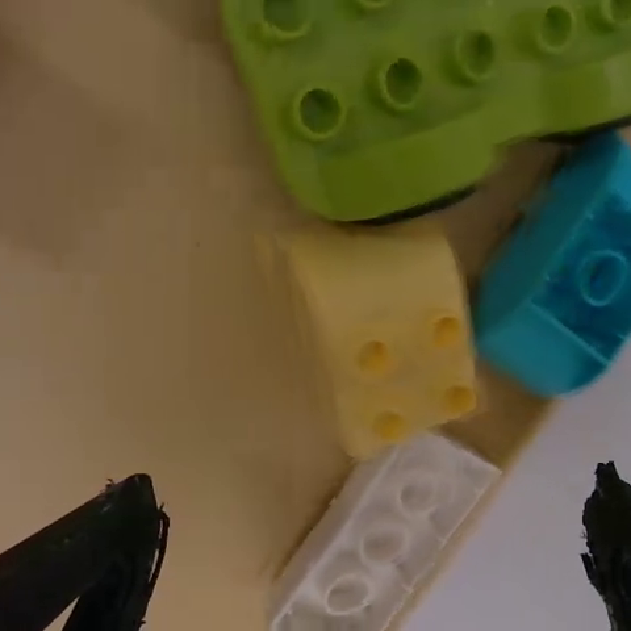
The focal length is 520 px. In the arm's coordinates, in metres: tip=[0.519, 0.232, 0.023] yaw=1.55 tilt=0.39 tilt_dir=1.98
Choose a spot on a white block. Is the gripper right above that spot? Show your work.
White block: pixel (388, 534)
Where the gripper would land: (339, 454)
Gap right in the image ≈ 0.015 m
Gap up in the image ≈ -0.030 m
Image right, in the arm's axes = (cos(yaw), sin(yaw)) = (cos(1.55), sin(1.55)) = (0.021, 1.000)
Image up, in the arm's axes = (-sin(yaw), cos(yaw)) = (-1.000, 0.021)
Move = gap right × image right + gap up × image up = 0.015 × (0.021, 1.000) + (-0.030) × (-1.000, 0.021) = (0.030, 0.014) m
New position = tip + move = (0.519, 0.232) + (0.030, 0.014) = (0.549, 0.246) m
Distance to move = √(0.030² + 0.014²) = 0.033 m
Lined up (within 0.02 m)? 0.033 ≥ 0.02, so no
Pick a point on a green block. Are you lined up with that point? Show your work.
Green block: pixel (383, 105)
Where the gripper would land: (339, 454)
Gap right in the image ≈ 0.009 m
Gap up in the image ≈ 0.070 m
Image right, in the arm's axes = (cos(yaw), sin(yaw)) = (cos(1.55), sin(1.55)) = (0.021, 1.000)
Image up, in the arm's axes = (-sin(yaw), cos(yaw)) = (-1.000, 0.021)
Move = gap right × image right + gap up × image up = 0.009 × (0.021, 1.000) + 0.070 × (-1.000, 0.021) = (-0.070, 0.010) m
New position = tip + move = (0.519, 0.232) + (-0.070, 0.010) = (0.449, 0.242) m
Distance to move = √((-0.070)² + 0.010²) = 0.071 m
Lined up (within 0.02 m)? 0.071 ≥ 0.02, so no
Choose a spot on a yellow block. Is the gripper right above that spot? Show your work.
Yellow block: pixel (397, 347)
Where the gripper would land: (339, 454)
Gap right in the image ≈ 0.012 m
Gap up in the image ≈ 0.024 m
Image right, in the arm's axes = (cos(yaw), sin(yaw)) = (cos(1.55), sin(1.55)) = (0.021, 1.000)
Image up, in the arm's axes = (-sin(yaw), cos(yaw)) = (-1.000, 0.021)
Move = gap right × image right + gap up × image up = 0.012 × (0.021, 1.000) + 0.024 × (-1.000, 0.021) = (-0.024, 0.013) m
New position = tip + move = (0.519, 0.232) + (-0.024, 0.013) = (0.495, 0.245) m
Distance to move = √((-0.024)² + 0.013²) = 0.027 m
Lined up (within 0.02 m)? 0.027 ≥ 0.02, so no
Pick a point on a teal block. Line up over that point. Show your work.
Teal block: pixel (585, 263)
Where the gripper would land: (339, 454)
Gap right in the image ≈ 0.057 m
Gap up in the image ≈ 0.038 m
Image right, in the arm's axes = (cos(yaw), sin(yaw)) = (cos(1.55), sin(1.55)) = (0.021, 1.000)
Image up, in the arm's axes = (-sin(yaw), cos(yaw)) = (-1.000, 0.021)
Move = gap right × image right + gap up × image up = 0.057 × (0.021, 1.000) + 0.038 × (-1.000, 0.021) = (-0.037, 0.058) m
New position = tip + move = (0.519, 0.232) + (-0.037, 0.058) = (0.482, 0.290) m
Distance to move = √((-0.037)² + 0.058²) = 0.069 m
Already lined up (within 0.02 m)? 0.069 ≥ 0.02, so no
